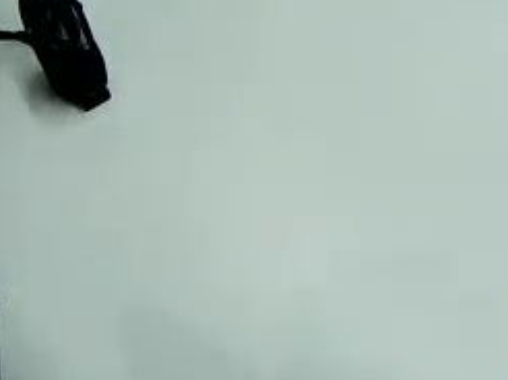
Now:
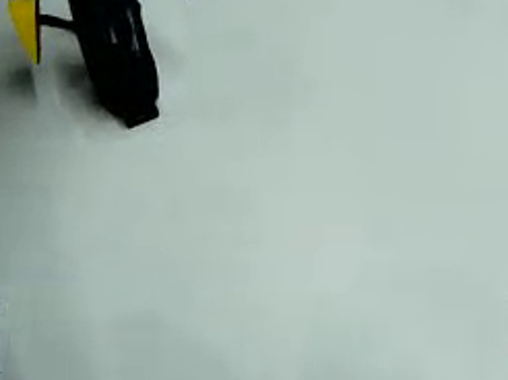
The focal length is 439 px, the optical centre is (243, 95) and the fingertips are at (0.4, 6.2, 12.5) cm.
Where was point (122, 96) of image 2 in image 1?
[76, 84]
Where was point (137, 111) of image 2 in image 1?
[92, 95]
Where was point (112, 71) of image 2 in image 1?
[64, 63]
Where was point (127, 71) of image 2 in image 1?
[78, 62]
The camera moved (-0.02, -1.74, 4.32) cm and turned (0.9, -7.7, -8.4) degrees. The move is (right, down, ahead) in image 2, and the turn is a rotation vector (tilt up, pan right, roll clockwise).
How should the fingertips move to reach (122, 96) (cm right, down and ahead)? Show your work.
Same point in image 1: (76, 84)
Lens distortion: too large to triangulate
Depth by eye ≈ 28.4 cm
Right of the camera ≈ -8.0 cm
Down from the camera ≈ 0.0 cm
From the fingertips = (right, down, depth) - fingertips = (-8.0, 0.0, 28.4) - (0.4, 6.2, 12.5) = (-8.4, -6.2, 15.9) cm
If I closed now, would that point be between the fingertips? no
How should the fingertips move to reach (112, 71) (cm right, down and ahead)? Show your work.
Same point in image 1: (64, 63)
Lens distortion: too large to triangulate
Depth by eye ≈ 27.8 cm
Right of the camera ≈ -8.6 cm
Down from the camera ≈ -1.6 cm
From the fingertips = (right, down, depth) - fingertips = (-8.6, -1.6, 27.8) - (0.4, 6.2, 12.5) = (-9.0, -7.8, 15.3) cm
If I closed now, would that point be between the fingertips? no
